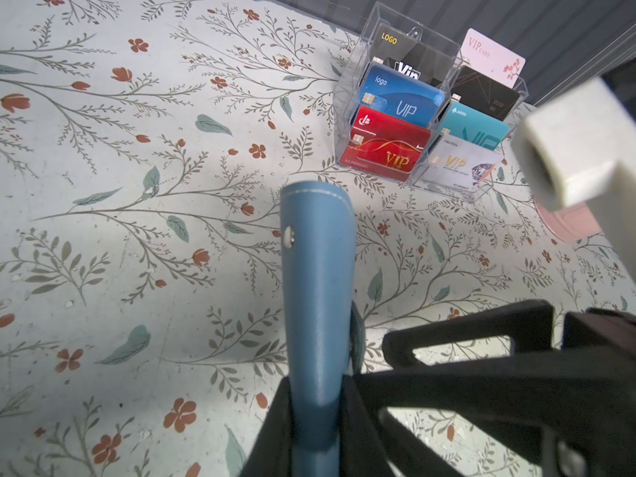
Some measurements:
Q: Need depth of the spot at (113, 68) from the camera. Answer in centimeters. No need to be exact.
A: The spot at (113, 68) appears at a camera distance of 23 centimeters.
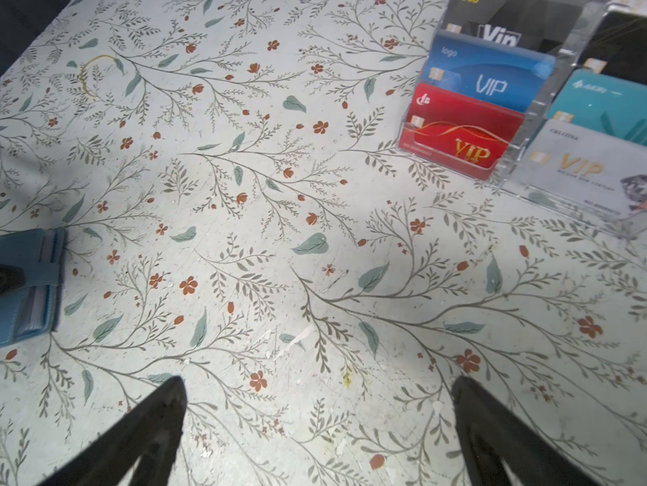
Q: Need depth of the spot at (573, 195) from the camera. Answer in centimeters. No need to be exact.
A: The spot at (573, 195) appears at a camera distance of 22 centimeters.
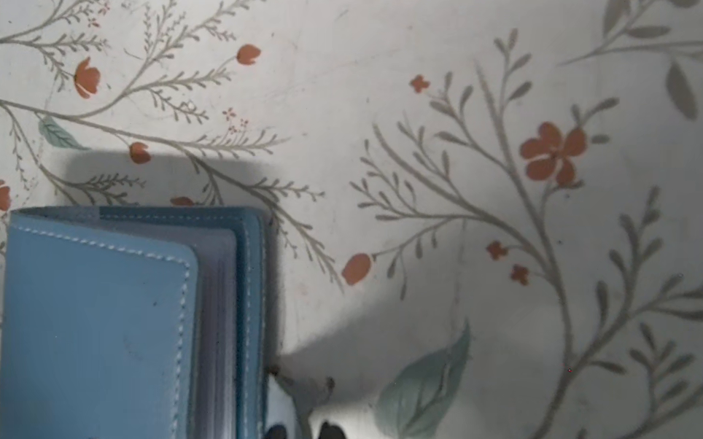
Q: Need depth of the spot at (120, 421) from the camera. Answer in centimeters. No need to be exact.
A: The spot at (120, 421) appears at a camera distance of 12 centimeters.
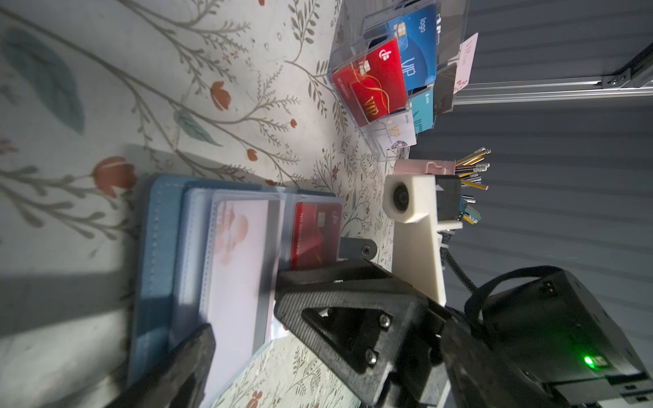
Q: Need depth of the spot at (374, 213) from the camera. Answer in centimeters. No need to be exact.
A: The spot at (374, 213) appears at a camera distance of 39 centimeters.
